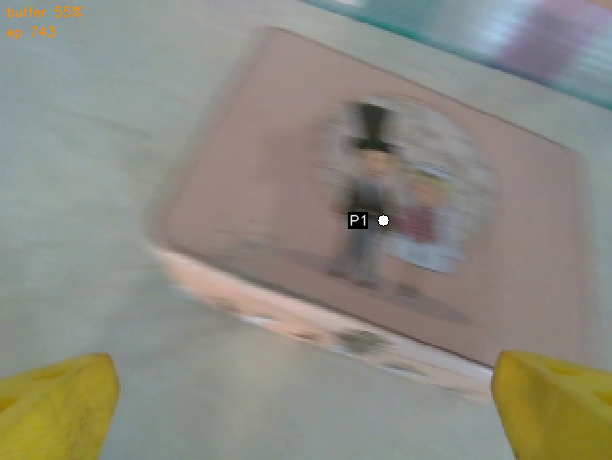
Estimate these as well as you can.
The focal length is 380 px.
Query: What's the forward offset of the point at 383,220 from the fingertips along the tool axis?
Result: 0.122 metres.
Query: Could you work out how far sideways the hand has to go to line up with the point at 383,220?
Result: Right 0.045 metres.
